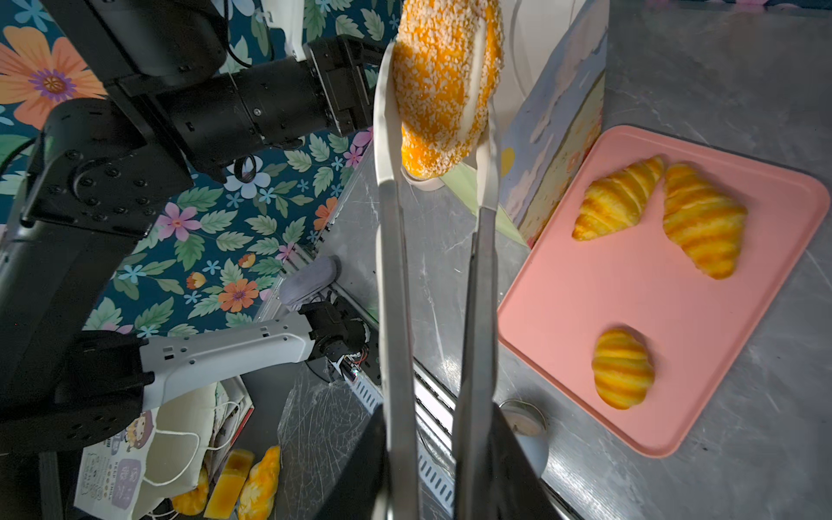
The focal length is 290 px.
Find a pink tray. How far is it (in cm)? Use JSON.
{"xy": [585, 287], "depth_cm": 44.4}
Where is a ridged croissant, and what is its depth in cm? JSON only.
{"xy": [703, 215], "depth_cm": 36.1}
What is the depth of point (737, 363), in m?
0.355
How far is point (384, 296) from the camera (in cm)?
7.6
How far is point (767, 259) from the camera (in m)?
0.360
